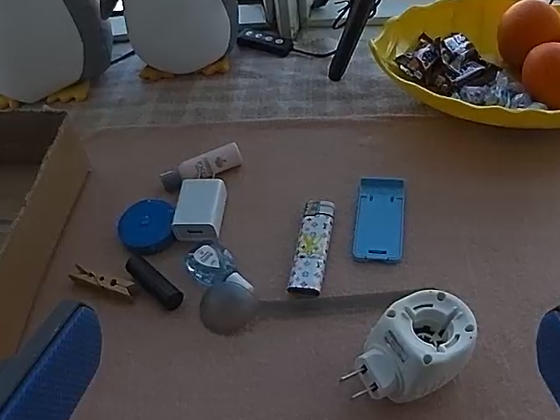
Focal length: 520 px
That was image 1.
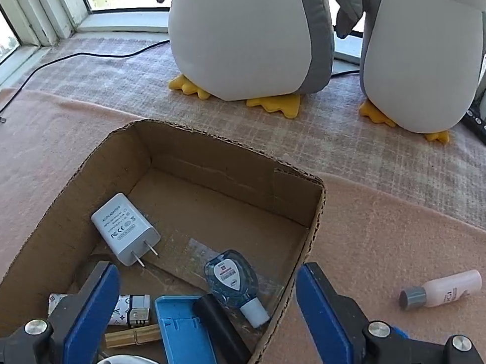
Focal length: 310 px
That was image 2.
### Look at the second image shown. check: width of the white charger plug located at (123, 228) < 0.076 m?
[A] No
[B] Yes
B

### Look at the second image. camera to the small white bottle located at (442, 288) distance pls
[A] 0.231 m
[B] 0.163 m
B

